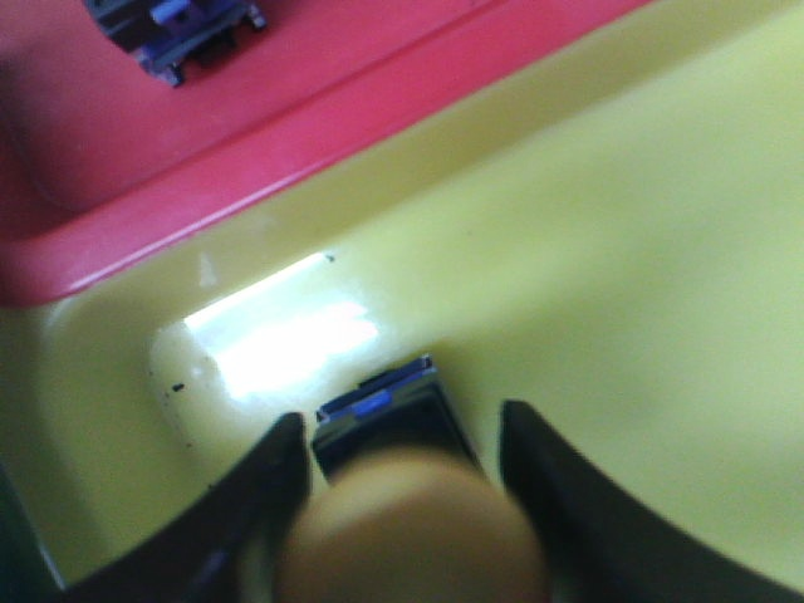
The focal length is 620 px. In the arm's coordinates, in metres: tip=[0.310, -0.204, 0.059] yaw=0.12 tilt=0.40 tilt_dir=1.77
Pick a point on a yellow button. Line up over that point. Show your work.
Yellow button: at (410, 526)
Where the gripper would land: (413, 456)
Offset right in the picture ≈ 0.001 m
Offset up in the picture ≈ -0.002 m
Picture right, in the arm's axes = (cos(yaw), sin(yaw)) = (cos(0.12), sin(0.12)) = (0.993, 0.120)
Picture up, in the arm's axes = (-sin(yaw), cos(yaw)) = (-0.120, 0.993)
Move = offset right * picture right + offset up * picture up = 0.001 * (0.993, 0.120) + (-0.002) * (-0.120, 0.993) = (0.001, -0.002) m
New position = tip + move = (0.310, -0.204) + (0.001, -0.002) = (0.311, -0.206) m
Length of the move = sqrt(0.001^2 + (-0.002)^2) = 0.002 m
Lined up before moving (within 0.02 m)? 0.002 < 0.02, so yes
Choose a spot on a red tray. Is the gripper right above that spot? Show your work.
Red tray: at (253, 140)
Where the gripper would land: (413, 456)
Offset right in the picture ≈ -0.034 m
Offset up in the picture ≈ 0.064 m
Picture right, in the arm's axes = (cos(yaw), sin(yaw)) = (cos(0.12), sin(0.12)) = (0.993, 0.120)
Picture up, in the arm's axes = (-sin(yaw), cos(yaw)) = (-0.120, 0.993)
Move = offset right * picture right + offset up * picture up = -0.034 * (0.993, 0.120) + 0.064 * (-0.120, 0.993) = (-0.041, 0.059) m
New position = tip + move = (0.310, -0.204) + (-0.041, 0.059) = (0.269, -0.145) m
Length of the move = sqrt((-0.041)^2 + 0.059^2) = 0.072 m
Lined up (within 0.02 m)? 0.072 >= 0.02, so no
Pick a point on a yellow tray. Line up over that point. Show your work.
Yellow tray: at (602, 253)
Where the gripper would land: (413, 456)
Offset right in the picture ≈ 0.049 m
Offset up in the picture ≈ 0.041 m
Picture right, in the arm's axes = (cos(yaw), sin(yaw)) = (cos(0.12), sin(0.12)) = (0.993, 0.120)
Picture up, in the arm's axes = (-sin(yaw), cos(yaw)) = (-0.120, 0.993)
Move = offset right * picture right + offset up * picture up = 0.049 * (0.993, 0.120) + 0.041 * (-0.120, 0.993) = (0.044, 0.047) m
New position = tip + move = (0.310, -0.204) + (0.044, 0.047) = (0.354, -0.157) m
Length of the move = sqrt(0.044^2 + 0.047^2) = 0.064 m
Lined up before moving (within 0.02 m)? 0.064 >= 0.02, so no
